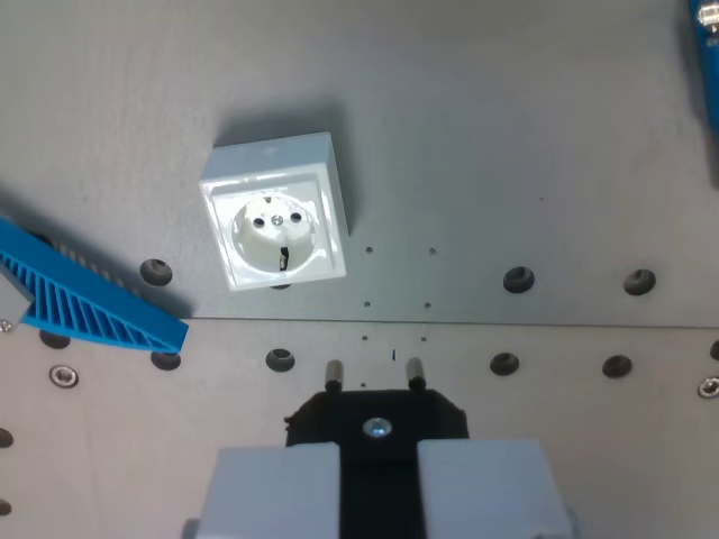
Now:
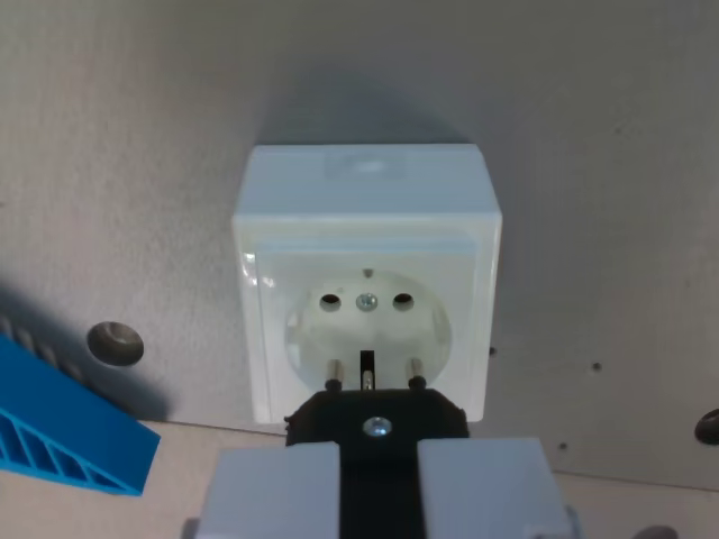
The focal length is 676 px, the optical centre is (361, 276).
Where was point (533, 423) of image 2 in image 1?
[405, 291]
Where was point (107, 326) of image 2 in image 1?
[150, 263]
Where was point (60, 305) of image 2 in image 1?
[122, 253]
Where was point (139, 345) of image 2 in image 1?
[169, 272]
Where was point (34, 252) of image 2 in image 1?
[104, 223]
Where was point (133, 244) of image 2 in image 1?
[157, 211]
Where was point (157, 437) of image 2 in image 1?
[187, 326]
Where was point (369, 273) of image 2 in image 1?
[268, 199]
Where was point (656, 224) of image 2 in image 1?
[439, 161]
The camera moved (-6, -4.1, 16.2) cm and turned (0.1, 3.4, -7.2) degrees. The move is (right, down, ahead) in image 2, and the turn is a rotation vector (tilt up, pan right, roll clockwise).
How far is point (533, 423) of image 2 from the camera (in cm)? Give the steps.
In image 1: (405, 291)
Lens distortion: small
With the camera's turn undone = (405, 291) rotated by (-0.1, -3.4, 7.2) degrees = (363, 295)
Parallax in x = 363 - 533 = -170 px
Pixels from centre = 363 - 361 = 2 px
Depth = (focal length * move right - pixels from centre * move ahead) / parallax = (676 * (-6) - 2 * 16.2) / (-170) = (-4056 - 32.4) / (-170) = -4088.4 / (-170) = 24.0 cm
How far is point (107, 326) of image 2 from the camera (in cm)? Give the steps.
In image 1: (150, 263)
Lens distortion: small
With the camera's turn undone = (150, 263) rotated by (-0.1, -3.4, 7.2) degrees = (109, 234)
Parallax in y = 234 - 326 = -92 px
Pixels from centre = 234 - 276 = -42 px
Depth = (focal length * move down - pixels from centre * move ahead) / parallax = (676 * (-4.1) - (-42) * 16.2) / (-92) = (-2771.6 - (-680.4)) / (-92) = -2091.2 / (-92) = 22.7 cm
